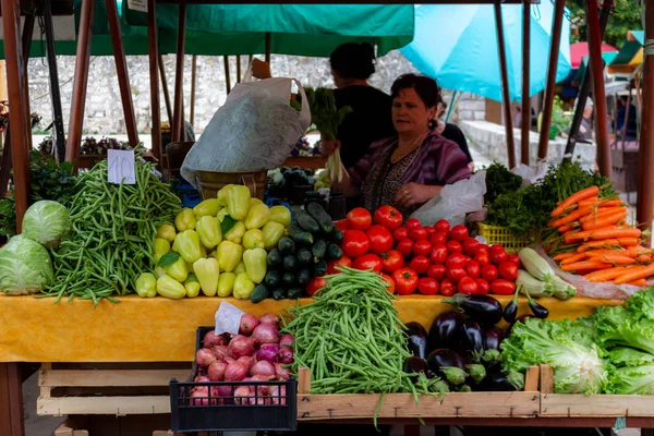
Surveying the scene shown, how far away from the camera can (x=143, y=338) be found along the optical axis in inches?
132

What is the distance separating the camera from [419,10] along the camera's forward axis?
9.72 meters

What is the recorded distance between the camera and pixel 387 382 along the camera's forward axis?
271cm

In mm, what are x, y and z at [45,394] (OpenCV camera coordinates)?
(-1339, 836, 3469)

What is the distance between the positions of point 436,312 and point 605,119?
2098 millimetres

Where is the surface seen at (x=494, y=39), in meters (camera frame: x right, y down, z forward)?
(2.08, -2.22, 9.09)

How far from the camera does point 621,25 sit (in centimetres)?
2031

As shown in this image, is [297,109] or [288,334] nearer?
[288,334]

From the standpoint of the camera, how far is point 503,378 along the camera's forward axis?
2.81 metres

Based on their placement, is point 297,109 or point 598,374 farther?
point 297,109

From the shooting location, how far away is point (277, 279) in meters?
3.27

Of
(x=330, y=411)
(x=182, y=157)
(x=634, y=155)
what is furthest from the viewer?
(x=634, y=155)

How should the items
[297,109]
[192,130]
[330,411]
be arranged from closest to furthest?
[330,411]
[297,109]
[192,130]

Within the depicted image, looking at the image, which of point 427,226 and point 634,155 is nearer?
point 427,226

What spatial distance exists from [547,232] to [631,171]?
9.88 metres

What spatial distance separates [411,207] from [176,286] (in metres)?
1.65

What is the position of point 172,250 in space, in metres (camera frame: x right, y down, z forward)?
(-0.73, 0.15, 3.45)

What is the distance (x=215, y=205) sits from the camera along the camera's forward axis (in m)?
3.58

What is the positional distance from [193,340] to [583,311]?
1790mm

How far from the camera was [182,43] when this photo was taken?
6.99 meters

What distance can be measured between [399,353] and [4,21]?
2.36m

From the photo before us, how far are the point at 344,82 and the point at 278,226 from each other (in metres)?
2.35

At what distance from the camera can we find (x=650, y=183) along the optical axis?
384 centimetres
